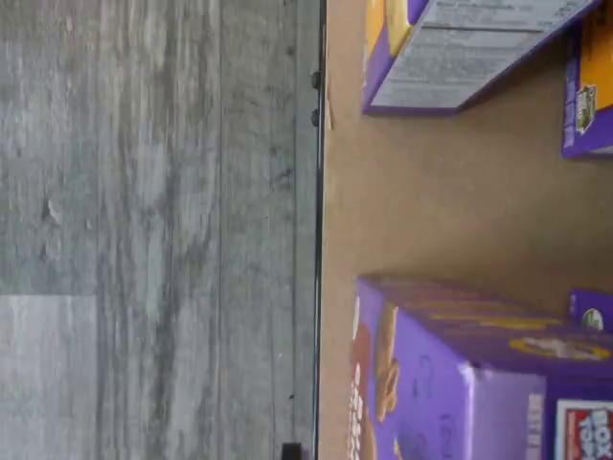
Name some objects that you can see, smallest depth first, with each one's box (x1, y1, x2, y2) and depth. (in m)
- purple cardboard box: [348, 278, 613, 460]; 0.124 m
- purple cardboard box: [362, 0, 599, 113]; 0.197 m
- purple cardboard box: [562, 0, 613, 158]; 0.272 m
- purple cardboard box: [570, 289, 613, 333]; 0.275 m

